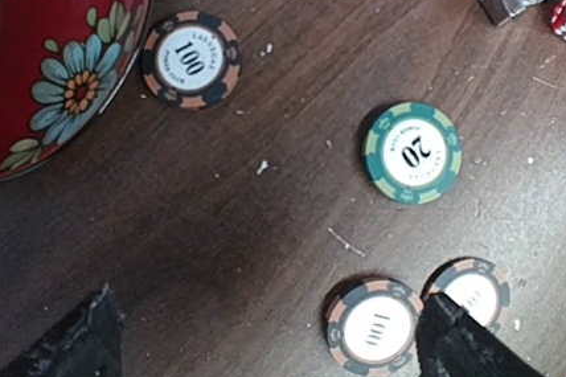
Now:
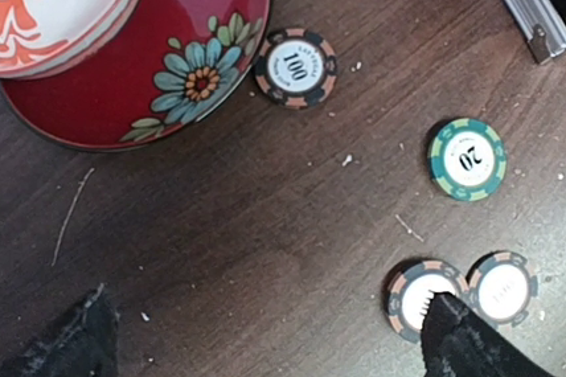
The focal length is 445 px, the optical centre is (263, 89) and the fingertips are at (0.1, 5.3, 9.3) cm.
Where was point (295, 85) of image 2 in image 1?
[190, 81]
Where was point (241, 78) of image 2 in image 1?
[121, 82]
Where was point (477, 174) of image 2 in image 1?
[426, 171]
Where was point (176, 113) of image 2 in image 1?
[54, 131]
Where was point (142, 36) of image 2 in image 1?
[17, 41]
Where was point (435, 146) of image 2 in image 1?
[371, 140]
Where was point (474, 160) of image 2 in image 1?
[420, 154]
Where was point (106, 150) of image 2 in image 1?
out of view
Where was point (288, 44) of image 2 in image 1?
[180, 31]
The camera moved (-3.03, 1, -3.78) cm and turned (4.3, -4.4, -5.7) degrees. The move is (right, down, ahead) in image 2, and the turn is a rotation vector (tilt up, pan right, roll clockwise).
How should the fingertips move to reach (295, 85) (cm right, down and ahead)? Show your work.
In image 1: (190, 81)
Lens distortion: small
Without the rotation = (190, 81) rotated by (-4.3, 4.4, 5.7) degrees = (224, 109)
Parallax in x = 224 − 295 = -71 px
Pixels from centre = 224 − 263 = -39 px
Depth = (focal length × move right − pixels from centre × move ahead) ÷ parallax = (445 × (-3.03) − (-39) × (-3.78)) ÷ (-71) = (-1348.35 − 147.42) ÷ (-71) = -1495.77 ÷ (-71) = 21.1 cm
Right of the camera = (x − centre x) × depth ÷ focal length = (295 − 263) × 21.1 ÷ 445 = 1.5 cm
Down from the camera = (y − centre y) × depth ÷ focal length = (85 − 89) × 21.1 ÷ 445 = -0.2 cm
From the fingertips = (right, down, depth) − fingertips = (1.5, -0.2, 21.1) − (0.1, 5.3, 9.3) = (1.4, -5.5, 11.8) cm
Would closing now pinch that exact spot? no
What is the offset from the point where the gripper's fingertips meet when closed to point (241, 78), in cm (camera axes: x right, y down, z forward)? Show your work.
In image 1: (121, 82)
Lens distortion: small
Without the rotation = (121, 82) rotated by (-4.3, 4.4, 5.7) degrees = (157, 103)
Parallax in x = 157 − 241 = -84 px
Pixels from centre = 157 − 263 = -106 px
Depth = (focal length × move right − pixels from centre × move ahead) ÷ parallax = (445 × (-3.03) − (-106) × (-3.78)) ÷ (-84) = (-1348.35 − 400.68) ÷ (-84) = -1749.03 ÷ (-84) = 20.8 cm
Right of the camera = (x − centre x) × depth ÷ focal length = (241 − 263) × 20.8 ÷ 445 = -1.0 cm
Down from the camera = (y − centre y) × depth ÷ focal length = (78 − 89) × 20.8 ÷ 445 = -0.5 cm
From the fingertips = (right, down, depth) − fingertips = (-1.0, -0.5, 20.8) − (0.1, 5.3, 9.3) = (-1.1, -5.8, 11.5) cm
Would closing now pinch that exact spot? no
